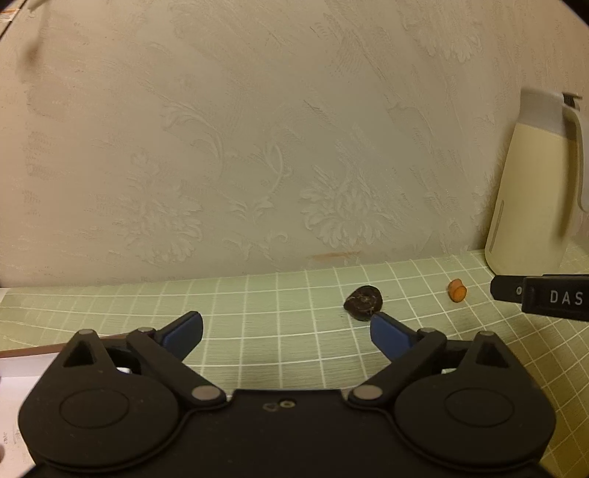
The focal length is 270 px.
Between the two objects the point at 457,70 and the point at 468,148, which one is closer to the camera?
the point at 457,70

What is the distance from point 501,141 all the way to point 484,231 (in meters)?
0.15

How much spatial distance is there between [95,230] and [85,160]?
0.11 meters

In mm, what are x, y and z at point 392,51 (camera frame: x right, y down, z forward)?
(121, -234, 247)

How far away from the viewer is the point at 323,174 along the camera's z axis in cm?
32.4

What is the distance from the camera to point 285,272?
0.39 metres

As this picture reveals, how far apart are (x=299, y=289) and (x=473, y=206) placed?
0.969 feet

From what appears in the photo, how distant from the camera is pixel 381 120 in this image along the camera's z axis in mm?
292

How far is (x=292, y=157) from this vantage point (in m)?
0.31

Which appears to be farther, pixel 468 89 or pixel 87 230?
pixel 87 230

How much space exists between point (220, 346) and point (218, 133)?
0.768 ft

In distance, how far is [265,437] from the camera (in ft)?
0.15

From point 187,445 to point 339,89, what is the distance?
32.9 centimetres

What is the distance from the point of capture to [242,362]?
0.797 ft

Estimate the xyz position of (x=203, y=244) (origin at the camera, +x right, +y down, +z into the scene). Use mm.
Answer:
(-116, -6, 360)

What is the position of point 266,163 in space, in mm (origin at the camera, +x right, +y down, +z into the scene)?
(-28, -100, 313)

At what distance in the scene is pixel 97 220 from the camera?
326 mm

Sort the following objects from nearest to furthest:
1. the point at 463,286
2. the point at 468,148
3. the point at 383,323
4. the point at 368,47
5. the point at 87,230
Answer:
the point at 383,323 → the point at 368,47 → the point at 463,286 → the point at 468,148 → the point at 87,230

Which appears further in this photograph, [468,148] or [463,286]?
[468,148]

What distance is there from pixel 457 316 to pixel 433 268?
0.302 feet

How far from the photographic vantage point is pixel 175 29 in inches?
8.63

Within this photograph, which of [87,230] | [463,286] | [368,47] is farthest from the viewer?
[87,230]

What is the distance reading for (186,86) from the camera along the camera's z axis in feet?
0.85
